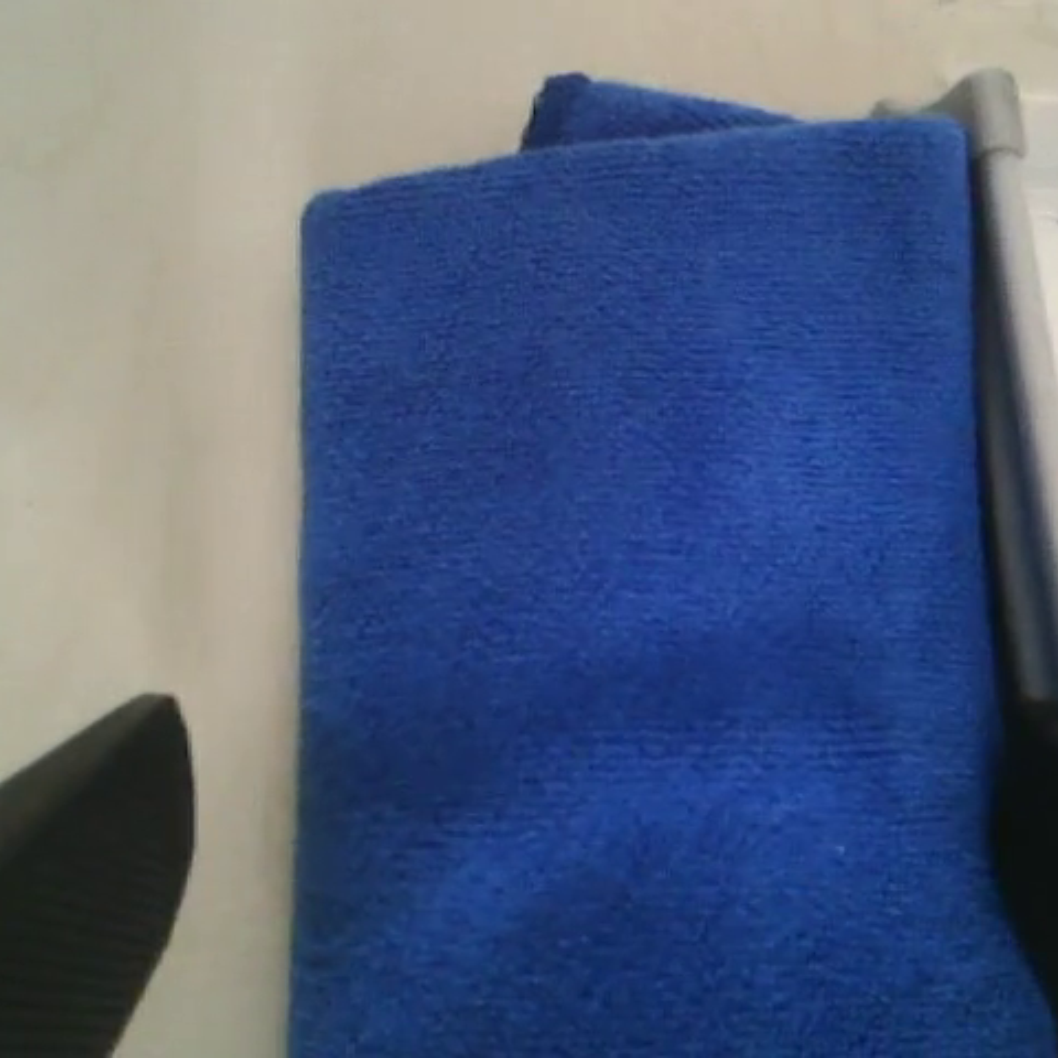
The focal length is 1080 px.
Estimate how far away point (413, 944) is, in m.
0.107
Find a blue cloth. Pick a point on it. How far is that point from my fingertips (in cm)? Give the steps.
Where the fingertips would meet: pixel (634, 791), depth ≈ 12.0 cm
Blue cloth: pixel (651, 717), depth ≈ 11.4 cm
Forward = object depth − fingertip depth = 11.4 − 12.0 = -0.6 cm
Right of the fingertips ≈ 0.2 cm
Down from the fingertips ≈ -0.9 cm
Straight-line distance = √(forward² + right² + down²) = √((-0.6)² + 0.2² + (-0.9)²) = 1.1 cm
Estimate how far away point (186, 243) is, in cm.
14.7
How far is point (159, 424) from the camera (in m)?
0.139
